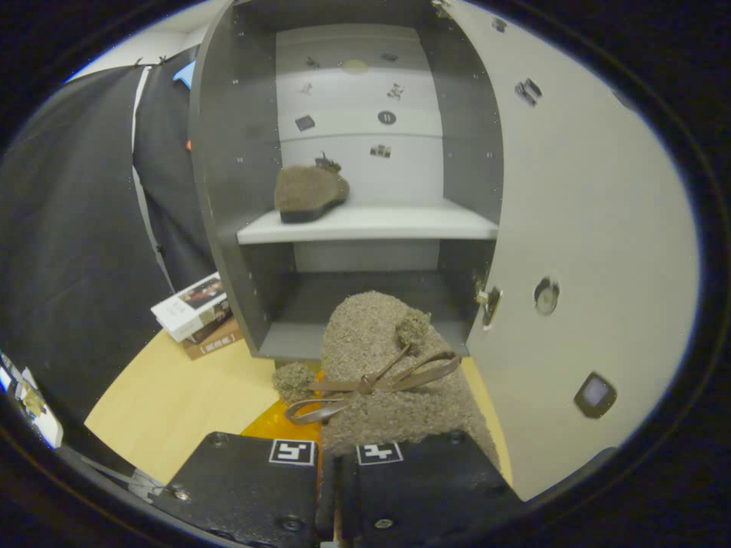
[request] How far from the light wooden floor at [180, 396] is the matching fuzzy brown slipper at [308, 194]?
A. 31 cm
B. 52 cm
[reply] B
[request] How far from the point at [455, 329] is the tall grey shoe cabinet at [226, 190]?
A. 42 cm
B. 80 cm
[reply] A
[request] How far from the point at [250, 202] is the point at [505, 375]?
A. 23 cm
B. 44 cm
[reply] B
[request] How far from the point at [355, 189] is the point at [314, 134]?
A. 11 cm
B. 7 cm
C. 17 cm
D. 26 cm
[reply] C
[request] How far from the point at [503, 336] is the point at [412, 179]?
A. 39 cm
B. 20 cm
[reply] A
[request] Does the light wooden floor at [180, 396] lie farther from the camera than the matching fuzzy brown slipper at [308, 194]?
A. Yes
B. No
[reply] A
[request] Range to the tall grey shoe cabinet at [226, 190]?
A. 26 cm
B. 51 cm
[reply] A
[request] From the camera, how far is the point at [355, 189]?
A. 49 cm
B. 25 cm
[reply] A
